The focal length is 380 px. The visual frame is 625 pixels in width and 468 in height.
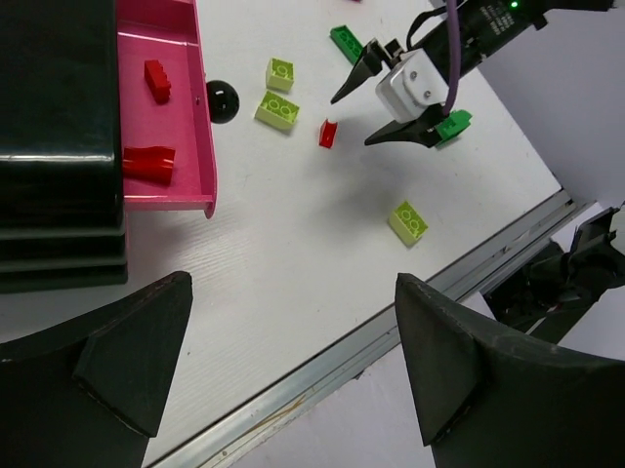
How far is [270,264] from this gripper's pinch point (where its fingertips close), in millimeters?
267

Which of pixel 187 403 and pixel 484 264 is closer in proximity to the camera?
pixel 187 403

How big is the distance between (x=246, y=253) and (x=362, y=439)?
221mm

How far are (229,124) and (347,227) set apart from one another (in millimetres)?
189

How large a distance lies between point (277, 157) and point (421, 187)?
215mm

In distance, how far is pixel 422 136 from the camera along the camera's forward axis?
39.5 centimetres

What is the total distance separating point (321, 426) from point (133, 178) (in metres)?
0.282

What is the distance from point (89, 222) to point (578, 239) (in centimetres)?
53.3

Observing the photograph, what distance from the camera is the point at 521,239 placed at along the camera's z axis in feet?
1.978

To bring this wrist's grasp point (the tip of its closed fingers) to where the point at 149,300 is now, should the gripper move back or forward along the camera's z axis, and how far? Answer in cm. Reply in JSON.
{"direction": "back", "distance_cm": 3.7}

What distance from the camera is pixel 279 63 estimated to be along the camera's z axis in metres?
0.502

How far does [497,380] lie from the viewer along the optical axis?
0.068m

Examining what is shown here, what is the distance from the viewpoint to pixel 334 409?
37.8 centimetres

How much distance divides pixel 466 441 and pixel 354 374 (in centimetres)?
33.9

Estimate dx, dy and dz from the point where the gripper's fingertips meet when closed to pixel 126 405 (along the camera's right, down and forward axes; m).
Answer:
(-0.041, 0.027, -0.051)

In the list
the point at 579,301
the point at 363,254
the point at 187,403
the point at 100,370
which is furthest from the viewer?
the point at 579,301

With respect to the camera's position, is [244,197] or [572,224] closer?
[244,197]

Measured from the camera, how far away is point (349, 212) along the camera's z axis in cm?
48.1

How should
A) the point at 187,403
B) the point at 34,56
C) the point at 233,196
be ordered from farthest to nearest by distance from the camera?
the point at 233,196 > the point at 187,403 > the point at 34,56

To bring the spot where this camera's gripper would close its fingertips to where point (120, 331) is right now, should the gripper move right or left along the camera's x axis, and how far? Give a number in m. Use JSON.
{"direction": "left", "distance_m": 0.041}

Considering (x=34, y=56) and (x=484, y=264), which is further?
(x=484, y=264)

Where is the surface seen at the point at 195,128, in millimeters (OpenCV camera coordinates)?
(-81, -81, 283)

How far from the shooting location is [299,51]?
0.553 m

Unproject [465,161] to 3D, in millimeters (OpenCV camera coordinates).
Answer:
(255, -122, 609)

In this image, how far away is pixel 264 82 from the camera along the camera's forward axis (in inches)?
19.91

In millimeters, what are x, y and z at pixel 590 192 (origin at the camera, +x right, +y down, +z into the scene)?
(531, -84, 705)

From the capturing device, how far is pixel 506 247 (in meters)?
0.580
